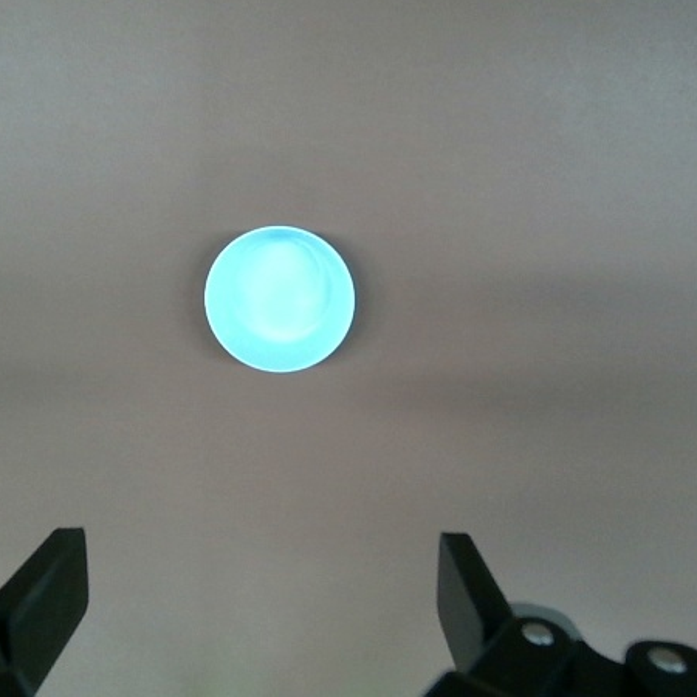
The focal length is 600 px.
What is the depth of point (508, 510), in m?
0.58
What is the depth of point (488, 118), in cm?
48.5
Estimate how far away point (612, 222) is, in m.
0.51
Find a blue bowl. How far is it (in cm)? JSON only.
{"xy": [281, 299], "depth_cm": 52.2}
